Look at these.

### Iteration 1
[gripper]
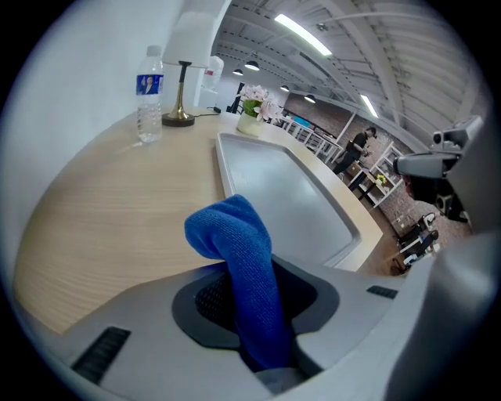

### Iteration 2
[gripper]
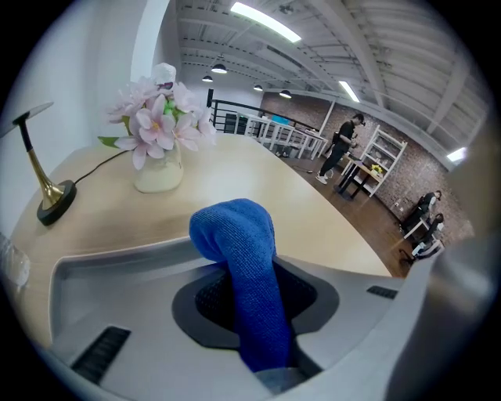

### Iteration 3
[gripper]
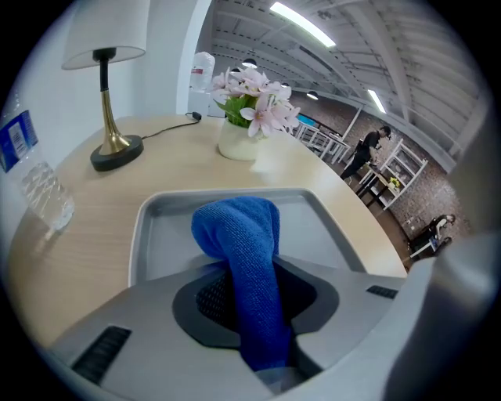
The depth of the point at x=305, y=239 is 15 centimetres.
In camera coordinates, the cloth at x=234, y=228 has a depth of 9 centimetres.
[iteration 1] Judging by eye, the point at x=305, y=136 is 357 centimetres from the camera.
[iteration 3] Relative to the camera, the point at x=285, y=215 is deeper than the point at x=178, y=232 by 6 centimetres.
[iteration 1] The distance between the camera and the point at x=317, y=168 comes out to 49 centimetres.
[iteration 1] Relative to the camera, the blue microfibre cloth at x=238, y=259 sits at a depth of 8 centimetres.
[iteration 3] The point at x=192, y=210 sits 14 centimetres from the camera.
